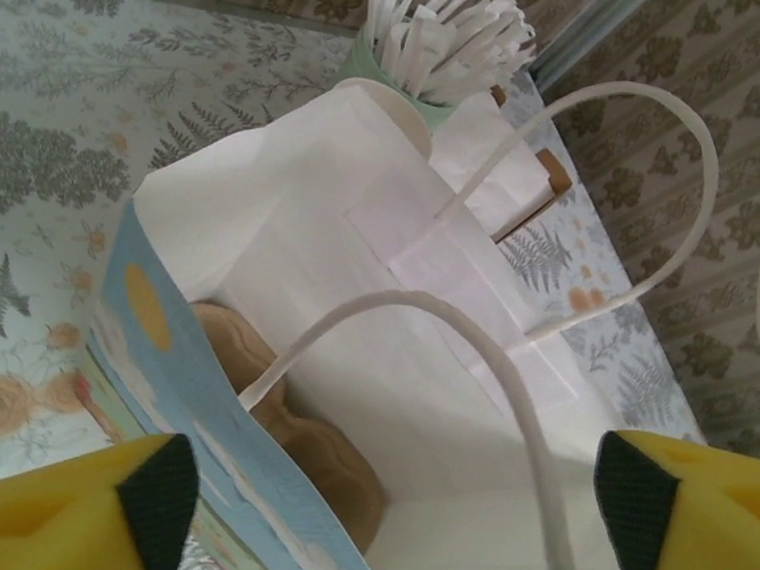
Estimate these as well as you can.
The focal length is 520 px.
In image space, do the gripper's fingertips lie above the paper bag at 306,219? no
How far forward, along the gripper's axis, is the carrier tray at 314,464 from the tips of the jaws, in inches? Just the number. 8.0
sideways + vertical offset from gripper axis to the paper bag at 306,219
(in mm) left by 45, down by 25
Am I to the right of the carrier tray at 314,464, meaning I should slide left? yes
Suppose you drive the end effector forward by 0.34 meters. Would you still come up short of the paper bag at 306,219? no
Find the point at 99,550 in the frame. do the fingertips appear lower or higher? higher
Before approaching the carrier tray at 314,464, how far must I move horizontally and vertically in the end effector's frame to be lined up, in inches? left by 2.2, down by 8.7
